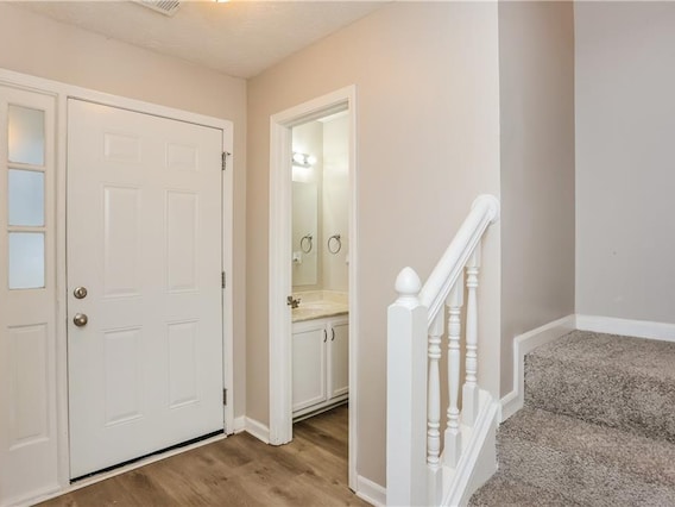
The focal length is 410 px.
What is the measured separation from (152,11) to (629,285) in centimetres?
282

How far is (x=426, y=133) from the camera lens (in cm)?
190

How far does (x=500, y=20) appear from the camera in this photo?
1641 millimetres

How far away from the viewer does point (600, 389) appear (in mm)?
1548

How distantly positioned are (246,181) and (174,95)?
2.33 ft

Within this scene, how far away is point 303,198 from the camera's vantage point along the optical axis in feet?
12.8

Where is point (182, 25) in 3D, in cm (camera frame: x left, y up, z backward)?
(84, 123, -221)

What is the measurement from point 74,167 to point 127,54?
76 centimetres

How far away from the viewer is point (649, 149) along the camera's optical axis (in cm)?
206

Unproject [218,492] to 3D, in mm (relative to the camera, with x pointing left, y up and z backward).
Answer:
(634, -1264, -2169)

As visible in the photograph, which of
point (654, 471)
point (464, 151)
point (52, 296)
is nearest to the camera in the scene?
point (654, 471)

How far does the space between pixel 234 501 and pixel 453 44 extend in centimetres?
242

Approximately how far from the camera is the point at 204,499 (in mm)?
2106

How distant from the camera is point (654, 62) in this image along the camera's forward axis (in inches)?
80.9

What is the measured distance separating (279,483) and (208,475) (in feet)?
1.38

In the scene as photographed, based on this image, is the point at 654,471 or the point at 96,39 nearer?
the point at 654,471

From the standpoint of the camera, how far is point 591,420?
5.16 feet

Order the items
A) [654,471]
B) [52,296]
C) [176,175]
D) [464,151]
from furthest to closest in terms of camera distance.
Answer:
[176,175] → [52,296] → [464,151] → [654,471]

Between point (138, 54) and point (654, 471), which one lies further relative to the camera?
point (138, 54)

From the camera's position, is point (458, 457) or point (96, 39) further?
point (96, 39)

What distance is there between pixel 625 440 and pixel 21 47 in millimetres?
3129

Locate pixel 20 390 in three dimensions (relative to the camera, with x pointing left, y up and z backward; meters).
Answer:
(1.59, -0.69, -2.05)

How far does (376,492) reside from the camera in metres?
2.09
